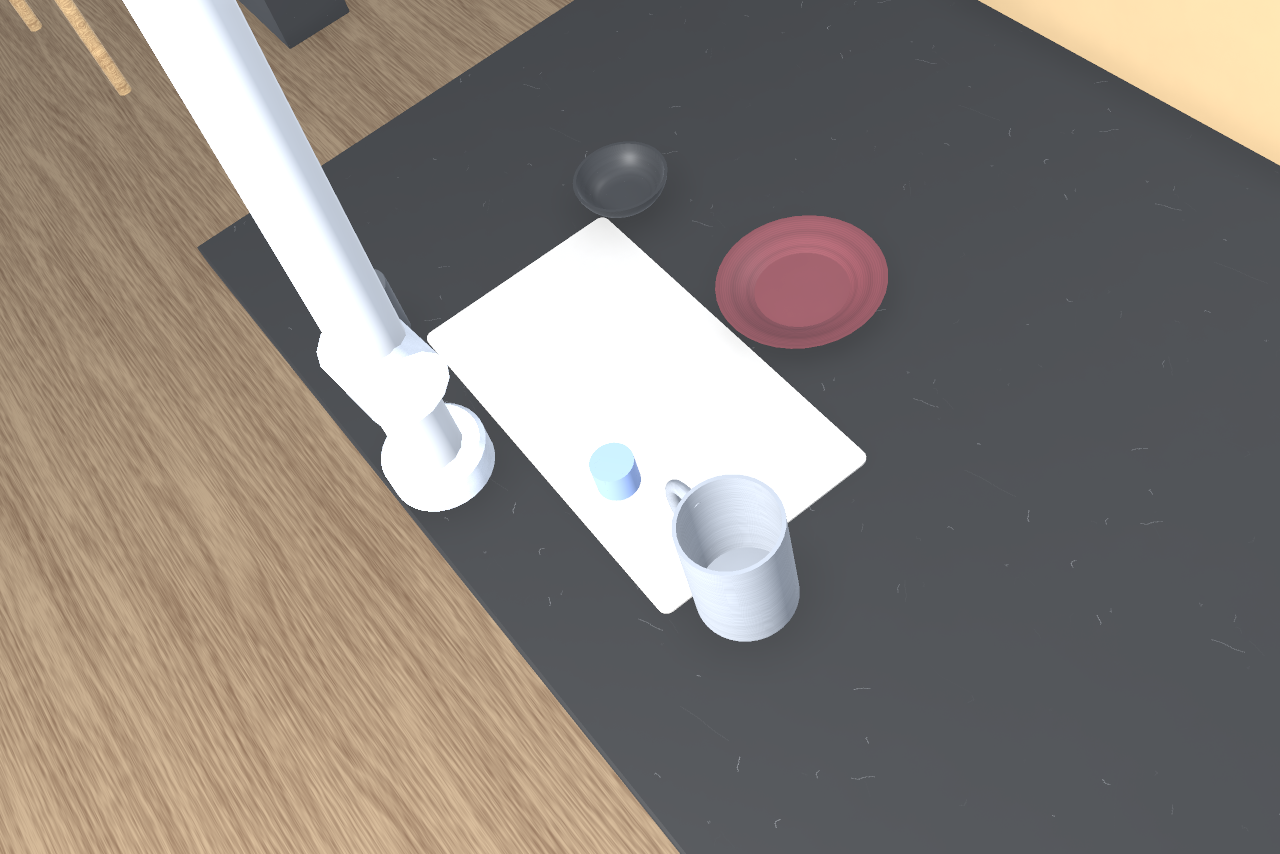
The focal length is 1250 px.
measured depth of the cap at pixel (615, 471)	38.4 inches
camera distance the bowl at pixel (620, 179) minus the mug at pixel (735, 541)	9.9 inches
less depth (the point at (76, 513) vs the plate at pixel (801, 282))	the plate at pixel (801, 282)
farther object (the point at (792, 332) | the point at (769, 631))	the point at (792, 332)
